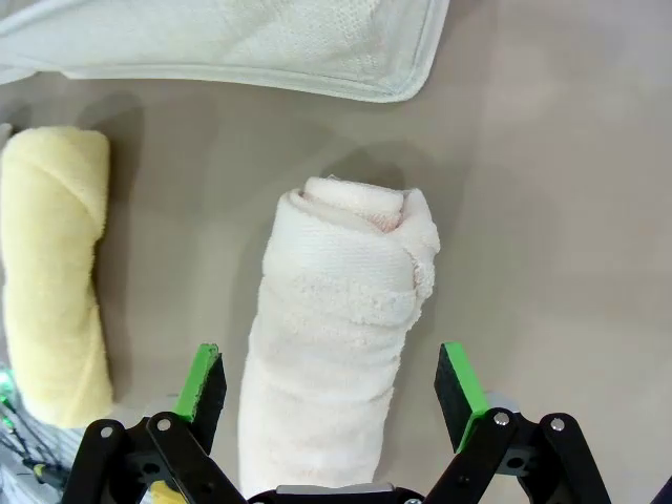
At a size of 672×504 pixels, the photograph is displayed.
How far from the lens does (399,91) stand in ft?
0.580

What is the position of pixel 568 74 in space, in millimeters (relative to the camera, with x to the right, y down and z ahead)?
(127, -102, 164)

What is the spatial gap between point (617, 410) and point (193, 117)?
33.8cm

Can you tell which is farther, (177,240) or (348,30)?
(177,240)

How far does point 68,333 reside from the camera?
0.204 meters

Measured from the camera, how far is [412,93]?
177 millimetres

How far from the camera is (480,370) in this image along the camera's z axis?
0.208m

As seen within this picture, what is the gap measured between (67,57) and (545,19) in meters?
0.267

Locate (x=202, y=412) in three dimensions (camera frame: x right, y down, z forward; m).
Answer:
(-0.040, 0.046, 0.103)

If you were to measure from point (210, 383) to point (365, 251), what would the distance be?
72 millimetres

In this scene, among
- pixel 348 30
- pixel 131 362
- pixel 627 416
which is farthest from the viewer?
pixel 131 362

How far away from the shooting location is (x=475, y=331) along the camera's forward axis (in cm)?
20.4

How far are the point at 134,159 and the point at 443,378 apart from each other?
0.743 ft

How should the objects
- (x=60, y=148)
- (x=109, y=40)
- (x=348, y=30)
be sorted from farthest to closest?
(x=60, y=148), (x=109, y=40), (x=348, y=30)

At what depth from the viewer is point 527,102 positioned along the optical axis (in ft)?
0.567

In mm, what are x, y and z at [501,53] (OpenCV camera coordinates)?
(88, -111, 170)

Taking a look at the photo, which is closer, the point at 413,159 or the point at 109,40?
the point at 109,40

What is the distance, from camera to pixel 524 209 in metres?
0.186

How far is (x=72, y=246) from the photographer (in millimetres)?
196

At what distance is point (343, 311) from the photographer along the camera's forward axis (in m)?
0.146

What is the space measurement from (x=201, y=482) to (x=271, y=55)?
0.146 m

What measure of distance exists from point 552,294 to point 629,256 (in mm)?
56

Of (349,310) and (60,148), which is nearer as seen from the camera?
(349,310)
